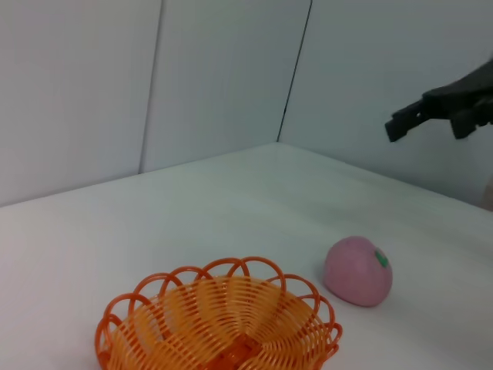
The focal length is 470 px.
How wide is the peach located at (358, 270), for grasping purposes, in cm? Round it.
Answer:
6
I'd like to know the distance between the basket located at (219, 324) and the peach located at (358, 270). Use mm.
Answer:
142
